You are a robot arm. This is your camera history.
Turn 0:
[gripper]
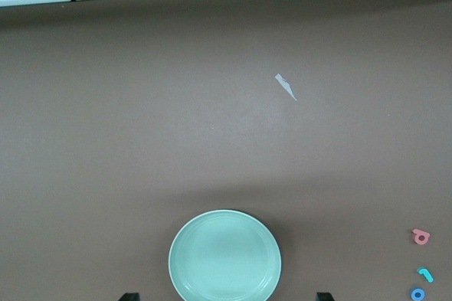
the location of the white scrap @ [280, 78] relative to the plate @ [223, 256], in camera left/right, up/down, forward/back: 9.8cm to the right, 31.1cm up and 3.6cm back
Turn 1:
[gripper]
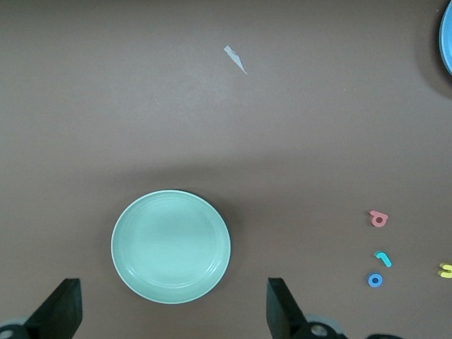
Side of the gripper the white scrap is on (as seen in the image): right
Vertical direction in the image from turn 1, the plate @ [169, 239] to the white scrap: up.
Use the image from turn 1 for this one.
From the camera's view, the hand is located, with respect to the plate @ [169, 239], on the right.
